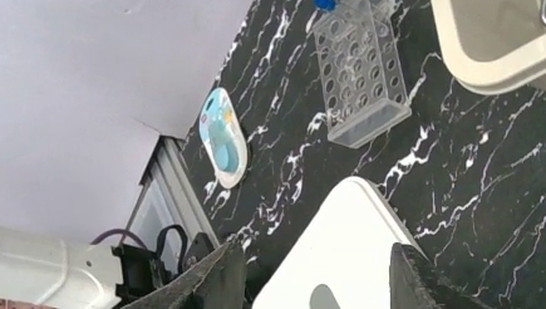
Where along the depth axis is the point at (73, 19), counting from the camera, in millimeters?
roughly 744 mm
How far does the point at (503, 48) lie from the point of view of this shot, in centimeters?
roughly 28.3 cm
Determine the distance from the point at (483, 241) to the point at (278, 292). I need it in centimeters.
roughly 23.7 cm
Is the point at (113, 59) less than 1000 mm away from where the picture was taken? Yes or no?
yes
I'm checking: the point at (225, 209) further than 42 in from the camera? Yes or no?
no
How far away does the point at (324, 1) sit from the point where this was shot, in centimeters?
roughly 47.6 cm
